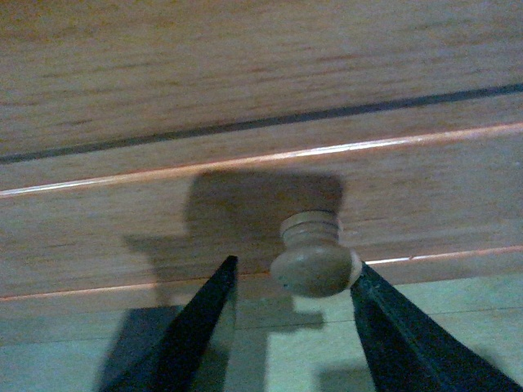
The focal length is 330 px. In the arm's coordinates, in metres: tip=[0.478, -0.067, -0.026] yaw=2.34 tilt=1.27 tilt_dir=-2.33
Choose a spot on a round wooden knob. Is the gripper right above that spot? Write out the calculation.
Round wooden knob: at (315, 261)
Spot straight below the gripper: (289, 269)
Offset right in the image ≈ 0.007 m
Offset up in the image ≈ -0.010 m (as if seen from straight overhead; perspective puts the point's pixel above the landing spot)
Image right, in the arm's axes = (cos(yaw), sin(yaw)) = (cos(2.34), sin(2.34)) = (-0.696, 0.718)
Image up, in the arm's axes = (-sin(yaw), cos(yaw)) = (-0.718, -0.696)
Move = offset right × image right + offset up × image up = 0.007 × (-0.696, 0.718) + (-0.010) × (-0.718, -0.696) = (0.002, 0.012) m
New position = tip + move = (0.478, -0.067) + (0.002, 0.012) = (0.480, -0.055) m
Distance to move = √(0.002² + 0.012²) = 0.012 m
Lined up (within 0.02 m)? 0.012 < 0.02, so yes
